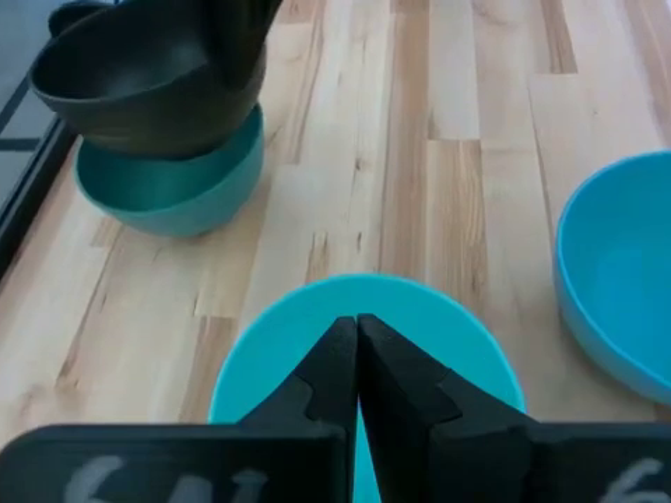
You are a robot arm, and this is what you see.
<question>Sideways distance, fingertips to the teal bowl at (x=174, y=189)?</question>
<answer>Probably 12.8 centimeters left.</answer>
<question>Tell me how far into the scene the teal bowl at (x=174, y=189) sits, measured from the camera.</question>
<answer>38.7 centimeters or so.</answer>
